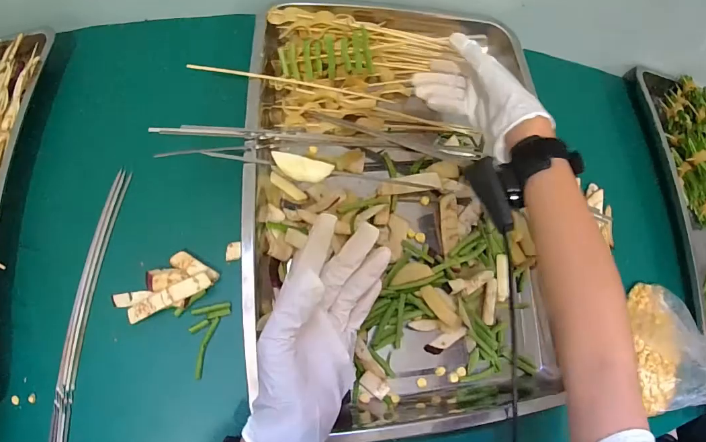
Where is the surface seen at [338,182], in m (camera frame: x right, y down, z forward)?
(-0.016, -0.040, 0.439)

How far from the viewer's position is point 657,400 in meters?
0.382

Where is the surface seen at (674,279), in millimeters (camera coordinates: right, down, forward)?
(474, 83, 474)

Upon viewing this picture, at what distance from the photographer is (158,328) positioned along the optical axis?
1.181 ft

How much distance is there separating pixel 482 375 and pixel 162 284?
33.5cm

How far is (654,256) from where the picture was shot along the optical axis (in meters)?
0.490

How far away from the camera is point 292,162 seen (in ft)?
1.279

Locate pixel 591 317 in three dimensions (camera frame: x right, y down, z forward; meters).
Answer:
(0.168, 0.068, 0.253)

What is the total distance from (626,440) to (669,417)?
14.66 inches

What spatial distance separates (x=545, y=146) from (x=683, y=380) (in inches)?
15.47

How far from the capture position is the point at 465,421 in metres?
0.336

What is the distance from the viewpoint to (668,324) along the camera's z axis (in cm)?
41.2

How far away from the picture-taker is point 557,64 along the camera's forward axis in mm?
610

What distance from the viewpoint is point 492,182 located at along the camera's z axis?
36.7 centimetres

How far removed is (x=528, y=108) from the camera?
338 millimetres
